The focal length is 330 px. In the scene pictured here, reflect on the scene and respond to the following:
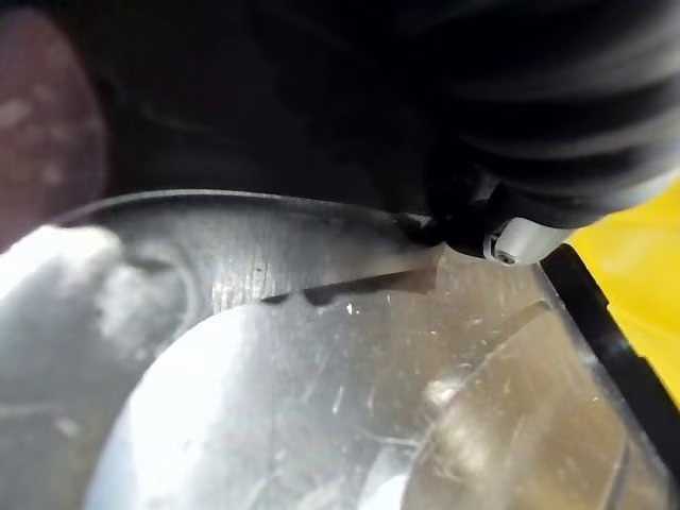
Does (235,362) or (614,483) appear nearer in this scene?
(235,362)

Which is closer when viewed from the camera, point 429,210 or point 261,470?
point 261,470

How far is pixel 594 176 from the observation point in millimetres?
64

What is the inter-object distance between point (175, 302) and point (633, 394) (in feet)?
0.726

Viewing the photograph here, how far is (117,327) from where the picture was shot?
0.071 metres

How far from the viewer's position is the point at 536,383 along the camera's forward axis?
0.440 ft

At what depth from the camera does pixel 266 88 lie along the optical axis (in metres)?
0.077

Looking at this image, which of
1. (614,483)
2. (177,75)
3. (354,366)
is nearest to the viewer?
(177,75)

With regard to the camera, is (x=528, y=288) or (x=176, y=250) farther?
(x=528, y=288)

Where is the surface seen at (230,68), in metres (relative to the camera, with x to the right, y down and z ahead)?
(-0.025, -0.044, 0.072)

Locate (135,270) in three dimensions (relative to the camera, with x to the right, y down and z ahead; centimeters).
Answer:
(-4.7, -0.1, 7.5)

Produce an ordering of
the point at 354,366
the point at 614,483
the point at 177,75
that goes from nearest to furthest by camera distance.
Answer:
the point at 177,75 → the point at 354,366 → the point at 614,483

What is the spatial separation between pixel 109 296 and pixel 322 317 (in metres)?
0.050

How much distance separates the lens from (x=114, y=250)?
0.073 m

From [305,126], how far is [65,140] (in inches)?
1.99

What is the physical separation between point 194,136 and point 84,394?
0.194 feet

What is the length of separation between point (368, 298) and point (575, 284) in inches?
4.95

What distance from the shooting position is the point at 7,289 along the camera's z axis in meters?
0.063

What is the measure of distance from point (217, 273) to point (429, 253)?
7.3 centimetres

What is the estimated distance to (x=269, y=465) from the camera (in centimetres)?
8.0

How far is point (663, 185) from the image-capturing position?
6.4 centimetres

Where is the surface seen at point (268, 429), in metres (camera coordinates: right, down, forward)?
(-0.019, 0.038, 0.081)

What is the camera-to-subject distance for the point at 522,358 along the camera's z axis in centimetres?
13.3
